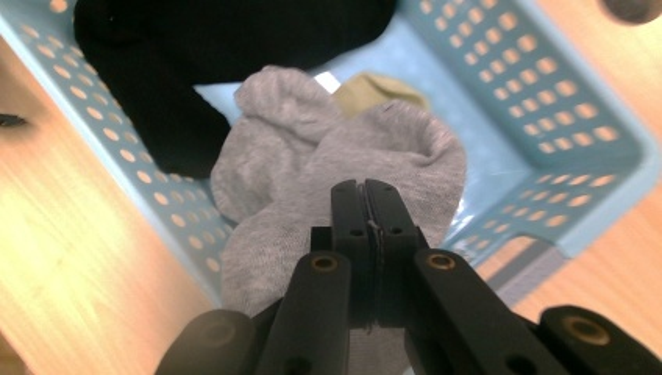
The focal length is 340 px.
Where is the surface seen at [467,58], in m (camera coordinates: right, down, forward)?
(0.090, -0.084, 0.221)

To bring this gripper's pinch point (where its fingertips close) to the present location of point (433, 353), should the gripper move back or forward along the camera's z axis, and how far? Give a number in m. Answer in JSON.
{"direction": "back", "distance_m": 0.047}

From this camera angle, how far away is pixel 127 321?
0.254 m

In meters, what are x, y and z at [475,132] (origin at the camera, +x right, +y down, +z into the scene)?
(0.103, -0.039, 0.240)

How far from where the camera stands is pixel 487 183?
0.239 meters

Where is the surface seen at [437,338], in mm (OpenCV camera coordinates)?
(19, 27, 60)

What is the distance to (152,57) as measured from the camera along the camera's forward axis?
0.779ft

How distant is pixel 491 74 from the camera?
0.698 feet

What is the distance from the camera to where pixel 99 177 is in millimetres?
255

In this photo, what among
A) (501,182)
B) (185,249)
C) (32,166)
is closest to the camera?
(185,249)

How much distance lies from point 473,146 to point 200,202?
191 mm

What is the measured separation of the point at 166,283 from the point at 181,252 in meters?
0.106

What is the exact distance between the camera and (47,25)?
0.206m

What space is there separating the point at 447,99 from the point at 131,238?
0.832 feet

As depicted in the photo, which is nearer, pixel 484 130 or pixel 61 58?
pixel 61 58

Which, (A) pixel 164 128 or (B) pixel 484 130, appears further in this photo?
(B) pixel 484 130

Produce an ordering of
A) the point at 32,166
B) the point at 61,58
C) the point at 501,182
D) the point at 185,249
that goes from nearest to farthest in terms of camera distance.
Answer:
1. the point at 185,249
2. the point at 61,58
3. the point at 501,182
4. the point at 32,166

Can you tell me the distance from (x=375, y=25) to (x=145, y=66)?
0.161 meters

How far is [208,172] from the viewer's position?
236 millimetres

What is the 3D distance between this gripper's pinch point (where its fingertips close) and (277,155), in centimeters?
12.7

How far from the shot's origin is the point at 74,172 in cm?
25.7

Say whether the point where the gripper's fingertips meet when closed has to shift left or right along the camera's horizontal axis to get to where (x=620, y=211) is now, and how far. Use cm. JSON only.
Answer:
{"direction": "right", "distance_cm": 12.6}

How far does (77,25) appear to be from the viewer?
0.216m

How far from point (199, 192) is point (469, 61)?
0.652 feet

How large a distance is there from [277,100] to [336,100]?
0.048 m

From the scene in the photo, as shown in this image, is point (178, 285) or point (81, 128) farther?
point (178, 285)

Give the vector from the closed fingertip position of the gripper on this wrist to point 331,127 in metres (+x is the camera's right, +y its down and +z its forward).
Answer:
(-0.008, -0.044, 0.103)
